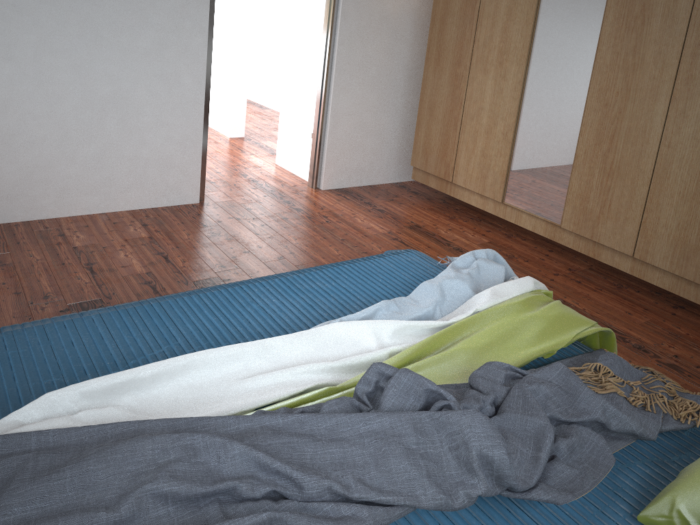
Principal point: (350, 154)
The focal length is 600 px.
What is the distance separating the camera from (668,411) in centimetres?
157

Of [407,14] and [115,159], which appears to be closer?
[115,159]

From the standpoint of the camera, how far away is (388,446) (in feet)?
3.97

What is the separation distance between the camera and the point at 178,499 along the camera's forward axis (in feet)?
3.50

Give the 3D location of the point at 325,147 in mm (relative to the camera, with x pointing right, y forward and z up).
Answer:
(-181, 4316, 45)

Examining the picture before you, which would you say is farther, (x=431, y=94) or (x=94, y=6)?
(x=431, y=94)

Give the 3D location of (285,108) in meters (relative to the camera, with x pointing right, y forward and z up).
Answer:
(-0.52, 4.76, 0.37)

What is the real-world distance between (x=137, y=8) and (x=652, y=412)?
3011mm

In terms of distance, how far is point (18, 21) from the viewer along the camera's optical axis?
2982mm

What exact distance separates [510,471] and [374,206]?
9.76ft

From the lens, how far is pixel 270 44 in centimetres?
732

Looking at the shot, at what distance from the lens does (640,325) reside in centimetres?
285

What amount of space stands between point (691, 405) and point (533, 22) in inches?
93.9

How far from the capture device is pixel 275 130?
6.21m

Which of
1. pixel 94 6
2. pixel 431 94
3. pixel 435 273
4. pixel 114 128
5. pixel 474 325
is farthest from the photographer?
pixel 431 94

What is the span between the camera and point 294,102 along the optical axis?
4.65m

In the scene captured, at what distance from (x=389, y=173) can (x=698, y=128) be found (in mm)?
2353

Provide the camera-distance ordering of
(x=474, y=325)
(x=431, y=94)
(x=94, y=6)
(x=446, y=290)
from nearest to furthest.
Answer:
(x=474, y=325)
(x=446, y=290)
(x=94, y=6)
(x=431, y=94)

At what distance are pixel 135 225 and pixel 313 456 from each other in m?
2.45

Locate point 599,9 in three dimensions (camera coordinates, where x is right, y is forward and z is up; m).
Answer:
(1.33, 3.18, 0.77)

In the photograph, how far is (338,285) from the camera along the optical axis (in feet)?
7.34

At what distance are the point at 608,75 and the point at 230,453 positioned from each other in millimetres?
2741
